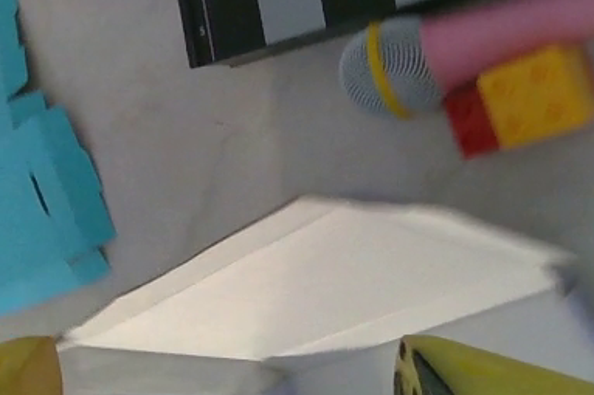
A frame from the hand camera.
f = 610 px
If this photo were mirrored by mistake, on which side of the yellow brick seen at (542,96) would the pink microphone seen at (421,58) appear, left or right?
right
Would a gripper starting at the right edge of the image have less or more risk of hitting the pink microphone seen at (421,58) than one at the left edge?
more
